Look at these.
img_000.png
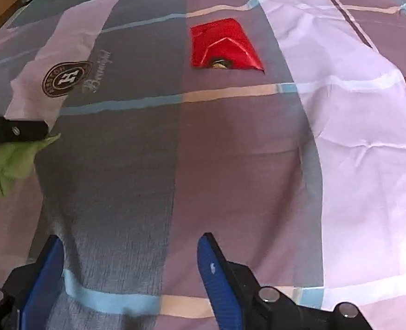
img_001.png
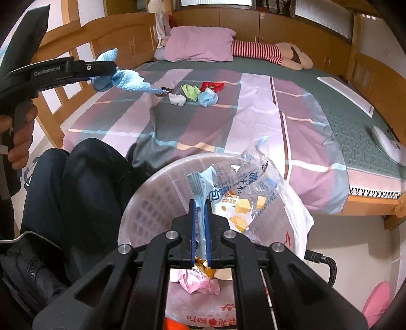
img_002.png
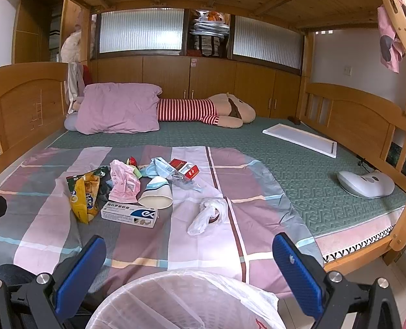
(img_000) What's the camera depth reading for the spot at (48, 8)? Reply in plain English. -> Roughly 24.4 inches from the viewpoint.
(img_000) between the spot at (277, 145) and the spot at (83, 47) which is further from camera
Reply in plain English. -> I'd go with the spot at (83, 47).
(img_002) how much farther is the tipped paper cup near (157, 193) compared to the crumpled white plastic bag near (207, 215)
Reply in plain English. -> About 2.8 inches.
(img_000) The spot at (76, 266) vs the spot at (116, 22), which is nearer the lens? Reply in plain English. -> Should be the spot at (76, 266).
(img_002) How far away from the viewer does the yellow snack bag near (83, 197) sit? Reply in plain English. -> Roughly 15.4 inches.
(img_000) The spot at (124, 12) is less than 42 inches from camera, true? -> yes
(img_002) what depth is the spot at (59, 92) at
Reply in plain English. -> The spot at (59, 92) sits about 37.6 inches away.
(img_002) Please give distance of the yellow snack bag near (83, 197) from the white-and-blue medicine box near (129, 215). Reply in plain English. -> Close to 4.7 inches.
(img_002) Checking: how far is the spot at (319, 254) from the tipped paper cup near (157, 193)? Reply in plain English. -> 17.3 inches or so.
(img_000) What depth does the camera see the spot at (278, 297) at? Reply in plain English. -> Approximately 3.2 inches.
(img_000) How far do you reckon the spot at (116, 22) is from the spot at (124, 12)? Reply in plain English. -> Somewhere around 1.8 inches.
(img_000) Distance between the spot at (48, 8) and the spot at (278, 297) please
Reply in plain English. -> My estimate is 33.1 inches.
